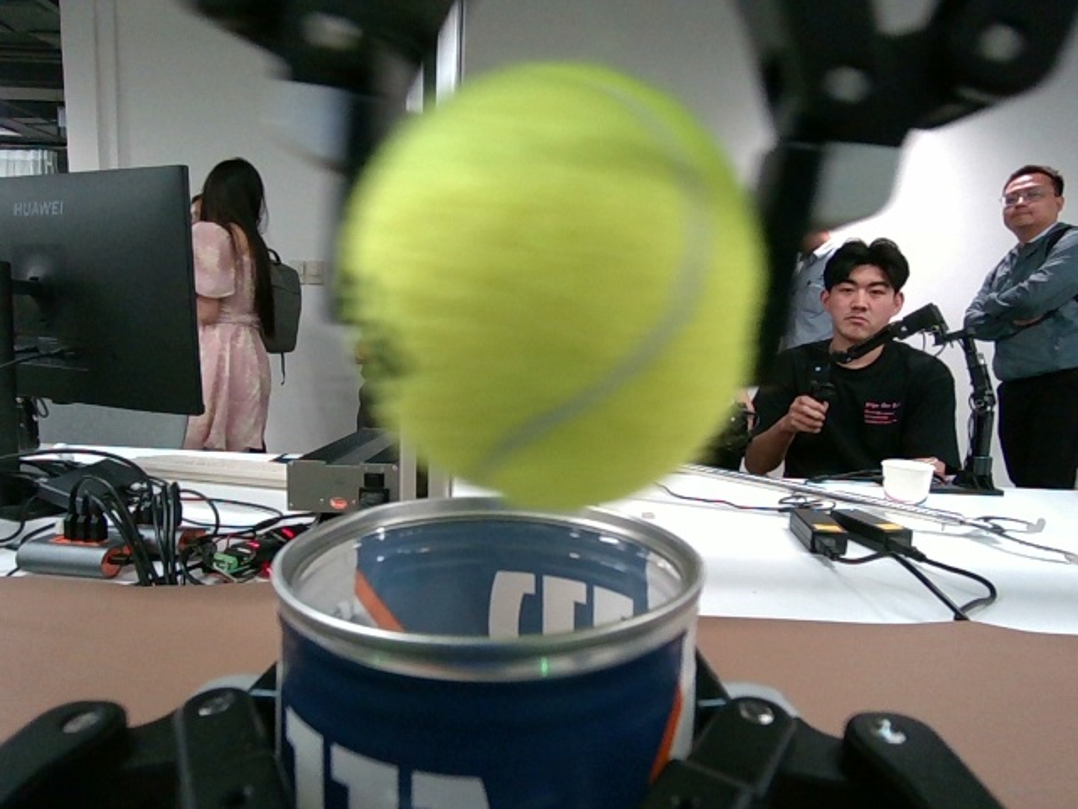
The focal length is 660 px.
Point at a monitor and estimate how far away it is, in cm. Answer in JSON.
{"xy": [103, 287], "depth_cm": 84.9}
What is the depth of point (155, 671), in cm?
45.8
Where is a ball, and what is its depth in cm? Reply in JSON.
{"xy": [549, 277], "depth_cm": 11.0}
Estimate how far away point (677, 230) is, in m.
0.11
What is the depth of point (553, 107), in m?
0.11
